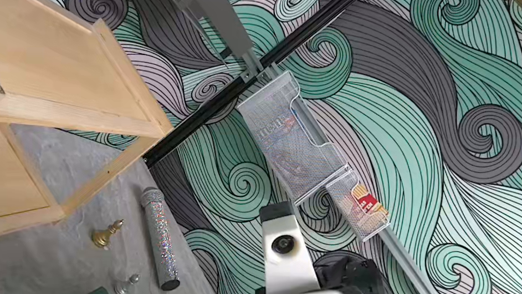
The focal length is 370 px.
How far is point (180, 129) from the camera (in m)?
1.02
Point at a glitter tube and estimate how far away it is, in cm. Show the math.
Location: (153, 201)
Edges: (150, 187), (169, 290)
Span in pixels = sqrt((169 - 150)^2 + (290 - 187)^2) = 105 px
Actual span ≈ 22.3 cm
Depth = focal length * actual span / span in pixels = 370 * 22.3 / 105 = 78.6 cm
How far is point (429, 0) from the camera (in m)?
0.90
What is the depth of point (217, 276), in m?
0.98
